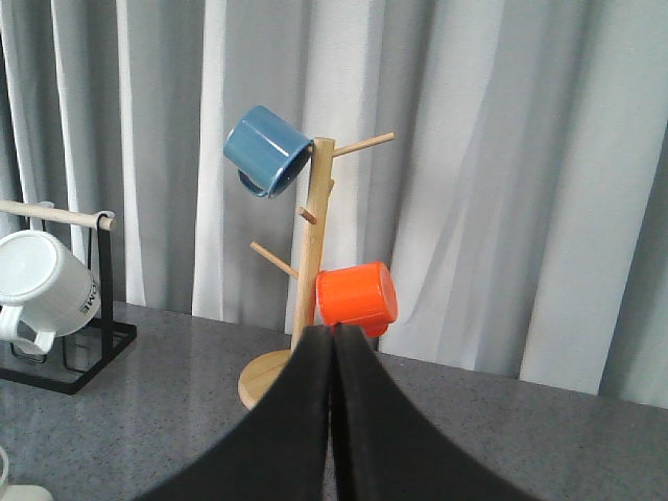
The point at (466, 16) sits 54.5 cm from the camera.
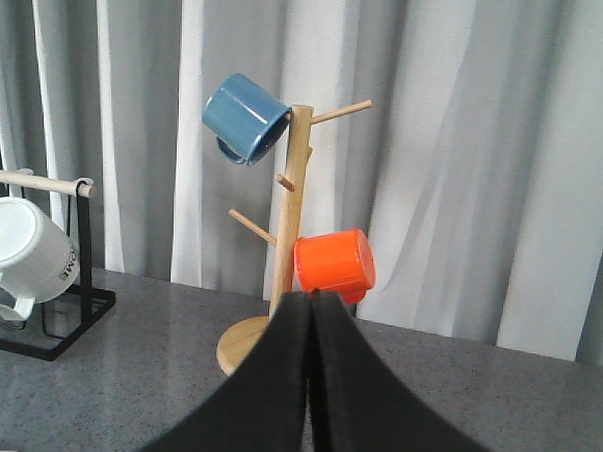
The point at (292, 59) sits 61.6 cm from the camera.
